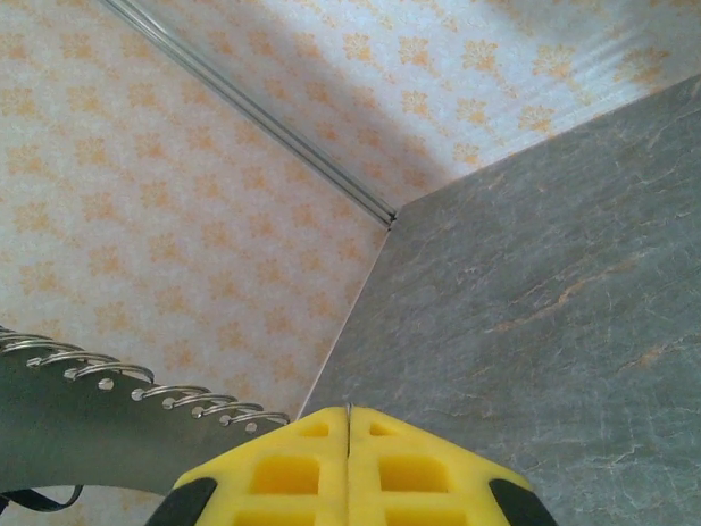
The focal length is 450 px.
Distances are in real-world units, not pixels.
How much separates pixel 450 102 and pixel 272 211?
15.87 inches

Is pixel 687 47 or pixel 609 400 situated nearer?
pixel 609 400

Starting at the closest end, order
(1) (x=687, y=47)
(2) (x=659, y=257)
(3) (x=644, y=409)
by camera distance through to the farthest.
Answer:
(3) (x=644, y=409), (2) (x=659, y=257), (1) (x=687, y=47)

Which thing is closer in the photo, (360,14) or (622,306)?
(622,306)

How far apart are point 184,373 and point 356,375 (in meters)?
0.308

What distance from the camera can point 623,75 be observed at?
1.721 ft

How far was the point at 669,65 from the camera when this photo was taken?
493 millimetres

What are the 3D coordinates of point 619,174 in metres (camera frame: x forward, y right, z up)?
(0.486, 0.298, 0.098)

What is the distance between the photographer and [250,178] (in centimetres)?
88.0

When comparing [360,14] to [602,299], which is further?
[360,14]

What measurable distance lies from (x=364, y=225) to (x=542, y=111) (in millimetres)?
463

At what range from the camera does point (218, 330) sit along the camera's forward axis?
809 mm

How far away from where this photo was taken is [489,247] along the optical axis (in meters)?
0.605

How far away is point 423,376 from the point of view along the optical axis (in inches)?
21.92

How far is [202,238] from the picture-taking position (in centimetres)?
81.9

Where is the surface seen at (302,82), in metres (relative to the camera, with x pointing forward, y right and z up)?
(0.789, -0.085, 0.322)

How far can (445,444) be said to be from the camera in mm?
74

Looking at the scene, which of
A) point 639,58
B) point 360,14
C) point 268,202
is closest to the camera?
point 639,58

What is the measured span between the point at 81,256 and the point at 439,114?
0.623 m

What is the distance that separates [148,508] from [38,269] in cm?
41.9

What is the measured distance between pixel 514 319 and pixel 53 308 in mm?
674

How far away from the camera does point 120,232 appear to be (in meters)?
0.752

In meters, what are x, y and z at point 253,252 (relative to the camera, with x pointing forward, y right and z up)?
(0.862, -0.187, 0.020)
